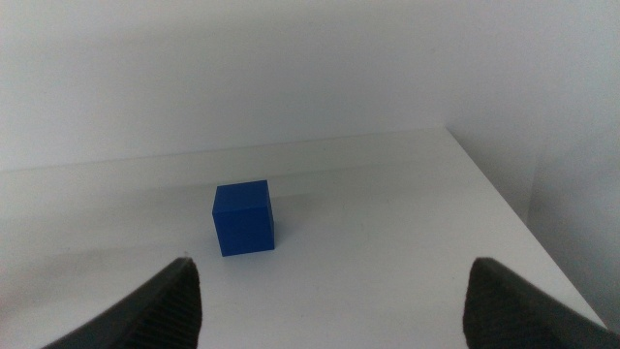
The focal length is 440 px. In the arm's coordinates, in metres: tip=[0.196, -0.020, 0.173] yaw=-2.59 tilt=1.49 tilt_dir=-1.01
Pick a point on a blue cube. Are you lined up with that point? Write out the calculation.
Blue cube: pixel (243, 218)
Where the gripper would land if lowered vertically: below the picture
Gap right in the picture: about -0.077 m
Gap up in the picture: about 0.248 m
Picture right, in the arm's axes = (cos(yaw), sin(yaw)) = (cos(-2.59), sin(-2.59)) = (-0.852, -0.524)
Picture up, in the arm's axes = (-sin(yaw), cos(yaw)) = (0.524, -0.852)
Move = gap right * picture right + gap up * picture up = -0.077 * (-0.852, -0.524) + 0.248 * (0.524, -0.852) = (0.196, -0.171) m
New position = tip + move = (0.196, -0.020) + (0.196, -0.171) = (0.392, -0.191) m
Length of the move = sqrt(0.196^2 + (-0.171)^2) = 0.260 m
Lined up (within 0.02 m)? 0.260 >= 0.02, so no
